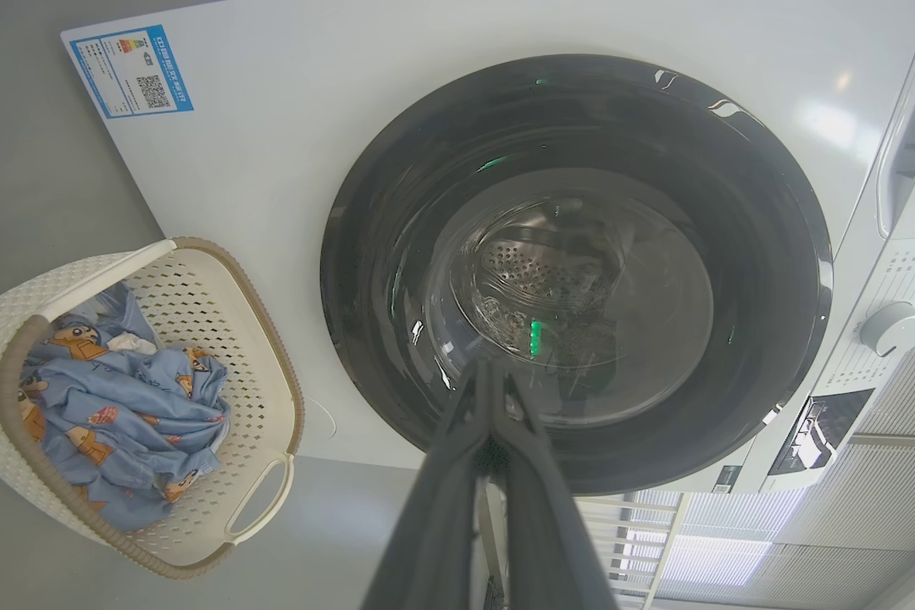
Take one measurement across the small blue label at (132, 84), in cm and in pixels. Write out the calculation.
Physical size ≈ 6.7 cm
Opposite edges: (123, 32), (138, 114)
Size in pixels = √((138 - 123)² + (114 - 32)²) = 83 px
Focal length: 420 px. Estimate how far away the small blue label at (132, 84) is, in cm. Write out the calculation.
Depth = focal length · physical size / size in pixels = 420 · 6.7 / 83 = 33.9 cm
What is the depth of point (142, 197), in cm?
44.4
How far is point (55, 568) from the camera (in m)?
0.357
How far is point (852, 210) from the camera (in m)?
0.331
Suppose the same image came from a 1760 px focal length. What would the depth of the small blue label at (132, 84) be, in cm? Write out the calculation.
Depth = focal length · physical size / size in pixels = 1760 · 6.7 / 83 = 142.1 cm
